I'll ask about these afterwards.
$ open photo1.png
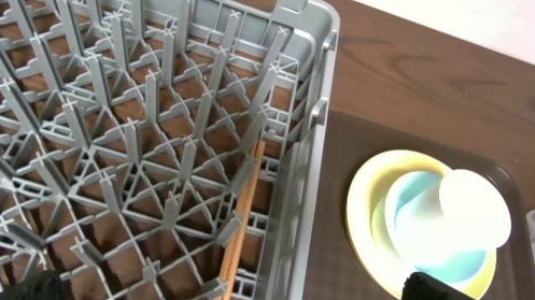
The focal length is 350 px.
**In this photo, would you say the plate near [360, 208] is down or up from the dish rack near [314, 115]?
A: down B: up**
A: down

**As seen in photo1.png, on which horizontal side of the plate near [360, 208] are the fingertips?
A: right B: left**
B: left

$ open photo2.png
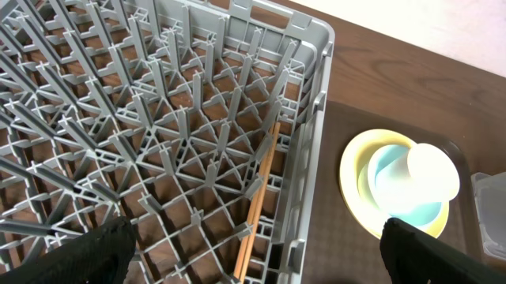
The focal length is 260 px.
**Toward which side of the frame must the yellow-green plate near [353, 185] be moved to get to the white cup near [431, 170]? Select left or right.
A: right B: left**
A: right

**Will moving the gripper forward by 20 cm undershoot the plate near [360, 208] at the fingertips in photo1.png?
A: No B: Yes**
B: Yes

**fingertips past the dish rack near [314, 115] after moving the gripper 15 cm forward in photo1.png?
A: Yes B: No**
B: No

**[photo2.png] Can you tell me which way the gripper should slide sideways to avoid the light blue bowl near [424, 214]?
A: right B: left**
B: left

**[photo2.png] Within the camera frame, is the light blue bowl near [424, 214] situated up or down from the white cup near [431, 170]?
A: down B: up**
A: down

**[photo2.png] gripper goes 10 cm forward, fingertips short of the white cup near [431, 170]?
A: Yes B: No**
A: Yes

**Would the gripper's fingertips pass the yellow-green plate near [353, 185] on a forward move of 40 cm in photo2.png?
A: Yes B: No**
A: Yes

